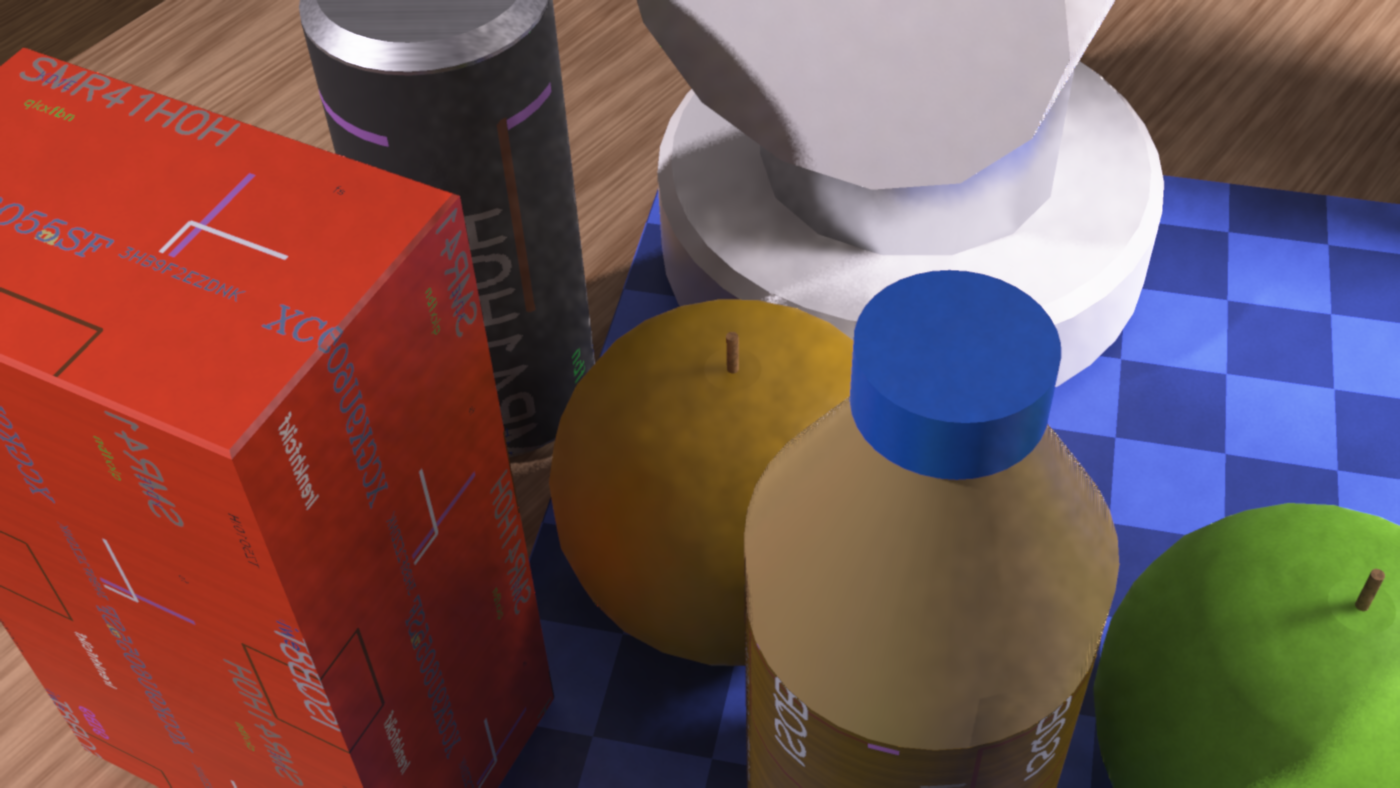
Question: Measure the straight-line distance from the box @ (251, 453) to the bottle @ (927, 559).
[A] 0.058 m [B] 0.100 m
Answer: [B] 0.100 m

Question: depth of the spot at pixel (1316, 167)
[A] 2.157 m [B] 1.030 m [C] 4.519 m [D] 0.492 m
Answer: [D] 0.492 m

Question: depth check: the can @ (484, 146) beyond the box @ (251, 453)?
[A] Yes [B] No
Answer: [A] Yes

